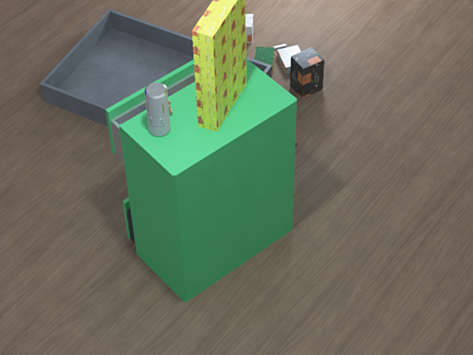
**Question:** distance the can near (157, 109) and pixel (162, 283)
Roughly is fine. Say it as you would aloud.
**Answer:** sixty-one centimetres

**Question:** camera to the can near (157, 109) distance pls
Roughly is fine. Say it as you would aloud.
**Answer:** two hundred fifty-five centimetres

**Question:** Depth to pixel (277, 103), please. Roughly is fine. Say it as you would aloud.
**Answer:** two hundred sixty-nine centimetres

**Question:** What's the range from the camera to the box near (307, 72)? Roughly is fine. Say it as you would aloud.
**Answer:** three hundred thirty-five centimetres

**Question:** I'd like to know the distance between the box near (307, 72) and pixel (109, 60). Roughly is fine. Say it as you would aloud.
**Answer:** sixty-six centimetres

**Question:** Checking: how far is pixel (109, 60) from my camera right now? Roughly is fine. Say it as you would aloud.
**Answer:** three hundred fifty-five centimetres

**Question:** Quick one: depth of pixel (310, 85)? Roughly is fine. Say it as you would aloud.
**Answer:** three hundred forty centimetres

